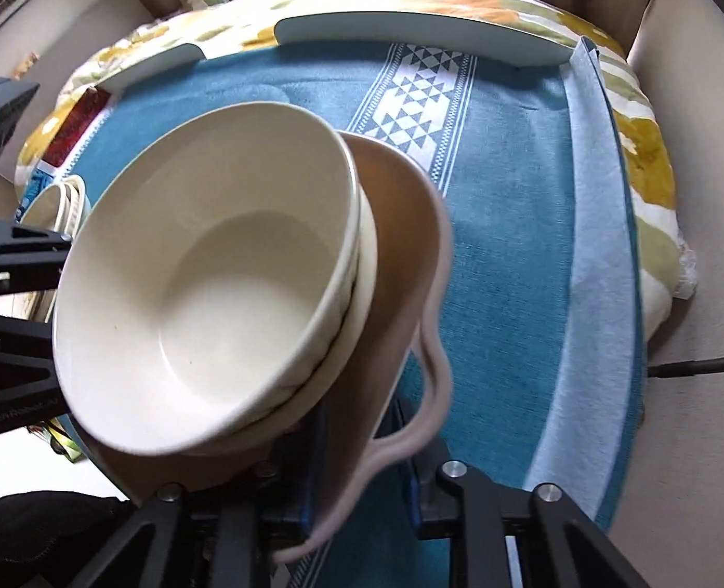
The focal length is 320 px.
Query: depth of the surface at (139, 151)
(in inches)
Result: approximately 8.7 in
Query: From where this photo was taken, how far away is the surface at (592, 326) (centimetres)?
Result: approximately 10.4 cm
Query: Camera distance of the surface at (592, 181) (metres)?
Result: approximately 0.119 m
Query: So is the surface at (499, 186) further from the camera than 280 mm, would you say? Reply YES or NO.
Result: NO
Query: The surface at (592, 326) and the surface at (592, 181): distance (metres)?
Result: approximately 0.072 m
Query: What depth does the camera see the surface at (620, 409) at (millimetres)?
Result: approximately 76 mm
